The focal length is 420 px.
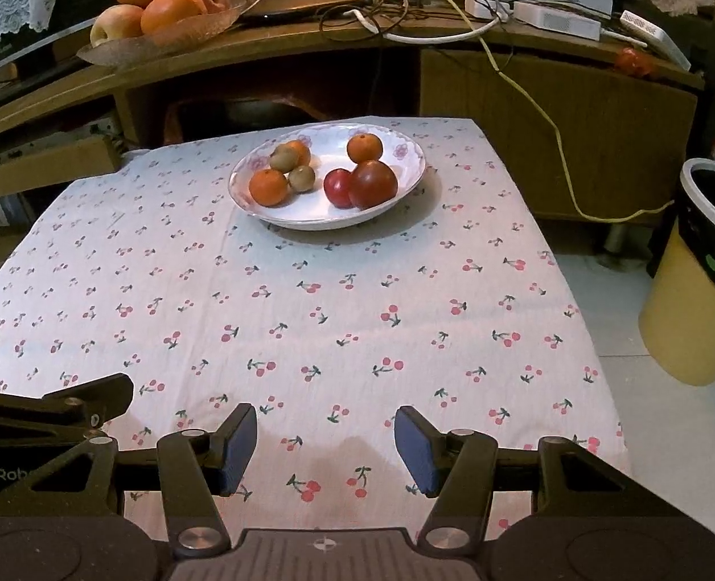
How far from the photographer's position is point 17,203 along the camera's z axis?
0.65 meters

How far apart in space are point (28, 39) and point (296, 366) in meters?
0.86

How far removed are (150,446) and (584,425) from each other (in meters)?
0.26

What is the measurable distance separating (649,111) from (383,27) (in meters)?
0.39

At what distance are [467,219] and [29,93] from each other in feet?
2.51

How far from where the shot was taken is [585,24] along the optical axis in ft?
1.59

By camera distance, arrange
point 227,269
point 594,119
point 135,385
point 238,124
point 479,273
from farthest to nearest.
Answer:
point 238,124
point 594,119
point 227,269
point 479,273
point 135,385

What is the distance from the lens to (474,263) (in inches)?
12.35

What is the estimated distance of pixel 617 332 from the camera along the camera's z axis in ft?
1.99

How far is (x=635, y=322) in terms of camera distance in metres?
0.62

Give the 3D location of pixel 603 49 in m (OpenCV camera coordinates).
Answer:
(0.335, -0.325, 0.429)

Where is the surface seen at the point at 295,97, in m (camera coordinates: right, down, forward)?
(-0.080, -0.265, 0.530)

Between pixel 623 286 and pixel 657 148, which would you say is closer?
pixel 657 148

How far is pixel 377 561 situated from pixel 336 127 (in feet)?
1.46

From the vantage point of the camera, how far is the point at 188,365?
267 millimetres

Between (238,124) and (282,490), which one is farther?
(238,124)

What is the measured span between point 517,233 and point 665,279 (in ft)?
1.28

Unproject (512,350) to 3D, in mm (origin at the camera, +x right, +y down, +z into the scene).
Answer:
(98, 37, 253)

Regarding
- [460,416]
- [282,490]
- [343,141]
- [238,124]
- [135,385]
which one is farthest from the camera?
[238,124]

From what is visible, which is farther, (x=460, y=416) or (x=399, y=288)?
(x=399, y=288)

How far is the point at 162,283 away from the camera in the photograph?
1.086 feet

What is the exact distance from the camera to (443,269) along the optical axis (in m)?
0.31

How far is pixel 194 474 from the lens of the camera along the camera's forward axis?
7.2 cm
